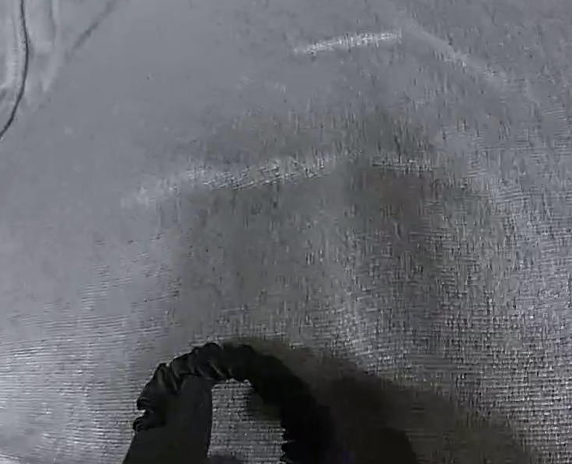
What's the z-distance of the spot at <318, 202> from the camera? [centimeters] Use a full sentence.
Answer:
Along the camera's viewing axis, the spot at <318, 202> is 15.2 cm out.
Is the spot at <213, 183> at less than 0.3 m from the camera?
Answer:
Yep
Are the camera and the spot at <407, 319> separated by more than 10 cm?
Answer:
Yep
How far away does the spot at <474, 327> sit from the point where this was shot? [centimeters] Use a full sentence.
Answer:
Relative to the camera, the spot at <474, 327> sits at a depth of 11.5 cm.
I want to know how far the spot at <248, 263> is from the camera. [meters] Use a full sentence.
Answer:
The camera sees the spot at <248, 263> at a depth of 0.151 m.
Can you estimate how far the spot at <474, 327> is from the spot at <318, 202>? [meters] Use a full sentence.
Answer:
The spot at <318, 202> and the spot at <474, 327> sit about 0.063 m from each other.
